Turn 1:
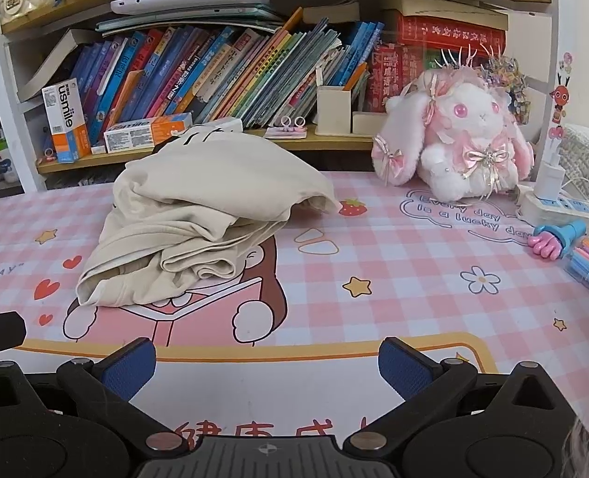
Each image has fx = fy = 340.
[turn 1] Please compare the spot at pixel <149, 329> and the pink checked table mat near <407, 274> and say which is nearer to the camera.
It's the spot at pixel <149, 329>.
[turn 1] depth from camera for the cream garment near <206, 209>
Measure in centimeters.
Estimated at 29.8 cm.
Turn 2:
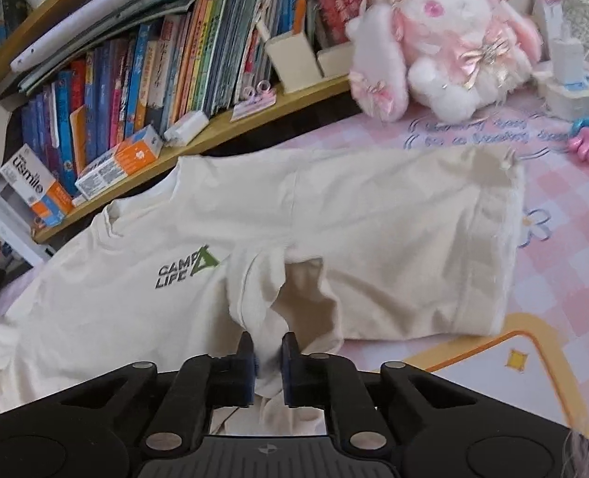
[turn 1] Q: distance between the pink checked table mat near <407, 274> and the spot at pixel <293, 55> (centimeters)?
That's roughly 38.0 cm.
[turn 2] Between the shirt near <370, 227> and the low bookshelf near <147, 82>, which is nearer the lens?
It looks like the shirt is nearer.
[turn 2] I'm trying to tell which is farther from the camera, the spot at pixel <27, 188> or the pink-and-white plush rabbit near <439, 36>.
The spot at pixel <27, 188>.
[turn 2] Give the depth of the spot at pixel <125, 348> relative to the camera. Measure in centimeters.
About 27.8 cm.
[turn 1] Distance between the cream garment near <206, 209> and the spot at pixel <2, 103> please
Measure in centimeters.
Best guess: 48.7 cm.
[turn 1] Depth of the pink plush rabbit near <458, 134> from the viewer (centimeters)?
I'd say 38.7 cm.
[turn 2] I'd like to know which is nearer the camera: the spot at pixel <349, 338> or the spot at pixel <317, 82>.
I'd say the spot at pixel <349, 338>.
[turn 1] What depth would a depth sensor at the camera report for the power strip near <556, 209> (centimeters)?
Approximately 35.8 cm.
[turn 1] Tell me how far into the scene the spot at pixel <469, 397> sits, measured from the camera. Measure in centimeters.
Around 7.6 cm.
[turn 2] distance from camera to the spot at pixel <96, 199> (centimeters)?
The camera is 47.3 cm from the spot at pixel <96, 199>.
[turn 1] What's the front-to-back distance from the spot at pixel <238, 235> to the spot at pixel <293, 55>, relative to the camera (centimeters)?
Roughly 16.3 cm.
